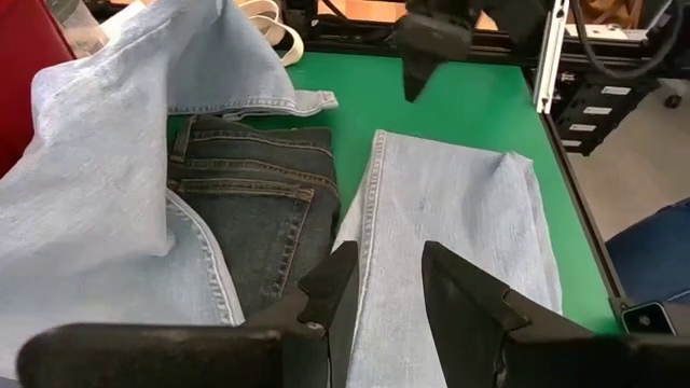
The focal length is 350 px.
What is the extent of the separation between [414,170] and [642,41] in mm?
521

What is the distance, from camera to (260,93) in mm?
421

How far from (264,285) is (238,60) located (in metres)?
0.29

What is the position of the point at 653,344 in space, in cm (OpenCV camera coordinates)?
(3.0, 1.4, 3.4)

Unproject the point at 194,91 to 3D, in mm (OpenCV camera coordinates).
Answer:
(-203, -141, 459)

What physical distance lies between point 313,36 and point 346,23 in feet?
0.20

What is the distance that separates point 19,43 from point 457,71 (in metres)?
0.52

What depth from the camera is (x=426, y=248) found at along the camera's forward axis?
0.343 ft

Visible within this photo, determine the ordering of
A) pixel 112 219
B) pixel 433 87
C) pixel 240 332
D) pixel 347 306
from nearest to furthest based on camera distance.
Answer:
pixel 240 332
pixel 347 306
pixel 112 219
pixel 433 87

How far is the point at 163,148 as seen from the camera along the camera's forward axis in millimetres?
261

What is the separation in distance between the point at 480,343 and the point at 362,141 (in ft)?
1.31

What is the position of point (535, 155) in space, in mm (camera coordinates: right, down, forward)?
(246, -55, 456)

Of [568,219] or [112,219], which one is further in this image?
[568,219]

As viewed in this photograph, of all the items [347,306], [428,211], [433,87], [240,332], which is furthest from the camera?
[433,87]

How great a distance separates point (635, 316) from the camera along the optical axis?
318 millimetres

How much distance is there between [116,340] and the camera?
36 mm

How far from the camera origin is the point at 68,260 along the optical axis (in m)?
0.23

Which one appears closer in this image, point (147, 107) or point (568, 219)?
point (147, 107)

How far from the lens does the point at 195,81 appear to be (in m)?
0.46

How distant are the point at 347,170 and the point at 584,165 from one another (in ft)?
5.12

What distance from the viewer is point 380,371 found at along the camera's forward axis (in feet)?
0.84

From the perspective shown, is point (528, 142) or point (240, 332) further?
point (528, 142)

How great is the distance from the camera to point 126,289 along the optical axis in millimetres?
263
